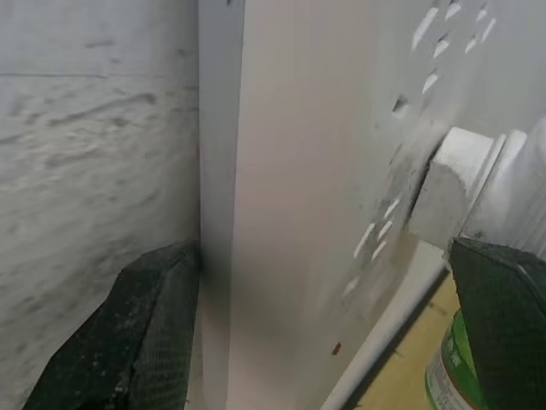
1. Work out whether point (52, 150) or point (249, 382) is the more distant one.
point (249, 382)
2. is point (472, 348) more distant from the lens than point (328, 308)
No.
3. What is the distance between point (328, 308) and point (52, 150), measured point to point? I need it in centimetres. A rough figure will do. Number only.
7
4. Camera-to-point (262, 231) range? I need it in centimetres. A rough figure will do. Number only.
8
